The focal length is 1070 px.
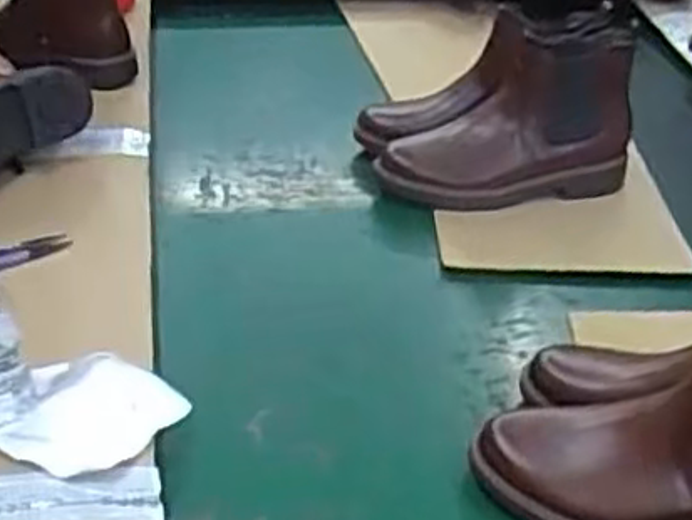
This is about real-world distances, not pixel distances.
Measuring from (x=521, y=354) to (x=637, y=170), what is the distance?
30.6 centimetres

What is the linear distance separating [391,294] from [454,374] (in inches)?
4.68

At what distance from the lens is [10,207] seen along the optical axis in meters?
1.041

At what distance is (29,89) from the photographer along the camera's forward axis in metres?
1.016

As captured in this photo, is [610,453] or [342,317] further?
[342,317]

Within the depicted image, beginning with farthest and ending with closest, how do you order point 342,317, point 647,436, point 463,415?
point 342,317 > point 463,415 > point 647,436

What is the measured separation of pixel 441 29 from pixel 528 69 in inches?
17.77

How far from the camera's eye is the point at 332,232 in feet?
3.538

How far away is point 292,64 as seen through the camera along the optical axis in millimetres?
1472

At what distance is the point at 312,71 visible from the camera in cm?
147.2

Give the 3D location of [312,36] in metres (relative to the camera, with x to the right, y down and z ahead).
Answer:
(-0.046, -0.308, 1.470)

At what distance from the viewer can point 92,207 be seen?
1.084 metres

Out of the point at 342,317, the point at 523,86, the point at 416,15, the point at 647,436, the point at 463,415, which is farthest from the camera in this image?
the point at 416,15

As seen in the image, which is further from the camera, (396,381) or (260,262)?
(260,262)

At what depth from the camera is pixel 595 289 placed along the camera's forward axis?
1.011 metres

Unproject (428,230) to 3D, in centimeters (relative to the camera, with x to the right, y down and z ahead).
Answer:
(8.3, -3.0, 107.6)

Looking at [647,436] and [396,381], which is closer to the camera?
[647,436]

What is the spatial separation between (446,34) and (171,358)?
76.8 cm

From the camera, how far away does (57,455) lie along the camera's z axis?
29.85 inches

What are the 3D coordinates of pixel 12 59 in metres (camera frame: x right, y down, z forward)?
(-0.373, -0.224, 1.191)

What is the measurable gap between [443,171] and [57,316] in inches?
16.73

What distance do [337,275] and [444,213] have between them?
145 millimetres

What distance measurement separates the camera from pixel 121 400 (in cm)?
79.9
